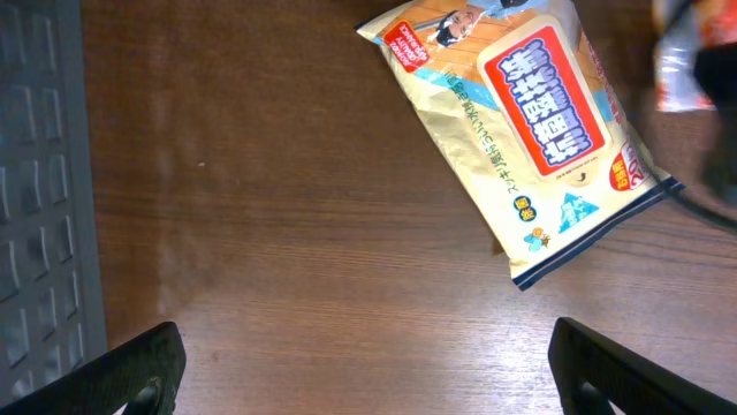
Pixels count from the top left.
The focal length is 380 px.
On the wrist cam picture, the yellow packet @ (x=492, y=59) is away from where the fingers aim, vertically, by five centimetres up.
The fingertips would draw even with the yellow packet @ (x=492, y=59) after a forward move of eighteen centimetres.
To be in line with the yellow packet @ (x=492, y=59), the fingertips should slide eight centimetres to the right.
